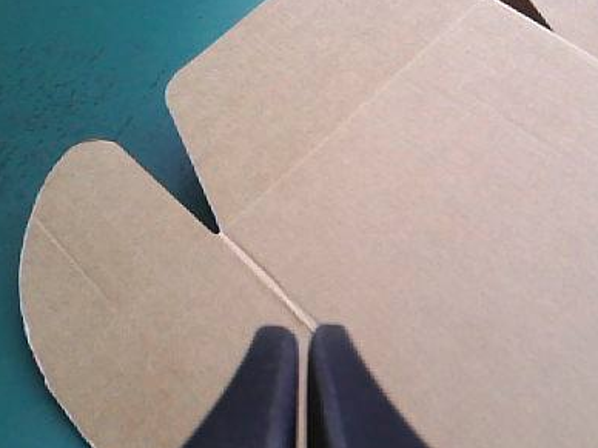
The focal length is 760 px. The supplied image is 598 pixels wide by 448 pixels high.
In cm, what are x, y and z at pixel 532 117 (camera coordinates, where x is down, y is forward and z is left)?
(-4.8, 34.4, -10.6)

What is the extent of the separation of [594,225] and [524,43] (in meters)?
0.10

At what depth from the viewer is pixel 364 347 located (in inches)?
12.46

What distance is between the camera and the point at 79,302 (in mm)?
358

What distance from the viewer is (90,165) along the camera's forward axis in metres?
0.39

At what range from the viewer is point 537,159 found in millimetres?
335

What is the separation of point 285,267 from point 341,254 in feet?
0.08

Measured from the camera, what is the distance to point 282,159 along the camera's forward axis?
36.6cm

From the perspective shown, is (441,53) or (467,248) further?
(441,53)

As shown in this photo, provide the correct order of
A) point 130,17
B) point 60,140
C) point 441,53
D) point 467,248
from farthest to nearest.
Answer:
point 130,17 > point 60,140 > point 441,53 > point 467,248

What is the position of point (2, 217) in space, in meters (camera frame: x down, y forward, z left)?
(-0.003, 0.399, 0.155)

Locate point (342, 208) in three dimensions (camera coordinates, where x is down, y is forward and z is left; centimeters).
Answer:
(-0.7, 34.6, -2.0)

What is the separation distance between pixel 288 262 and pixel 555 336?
114 mm

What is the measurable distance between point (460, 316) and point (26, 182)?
0.24 metres

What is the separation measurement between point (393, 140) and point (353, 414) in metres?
0.27

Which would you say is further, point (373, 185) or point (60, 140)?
point (60, 140)

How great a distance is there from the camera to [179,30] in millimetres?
503

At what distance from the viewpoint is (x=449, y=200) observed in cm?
33.6

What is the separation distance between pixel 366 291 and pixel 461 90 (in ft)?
0.36

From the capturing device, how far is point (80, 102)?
456 mm

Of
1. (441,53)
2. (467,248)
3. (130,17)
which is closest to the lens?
(467,248)

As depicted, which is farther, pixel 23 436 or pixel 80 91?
pixel 80 91

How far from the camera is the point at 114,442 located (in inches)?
12.79
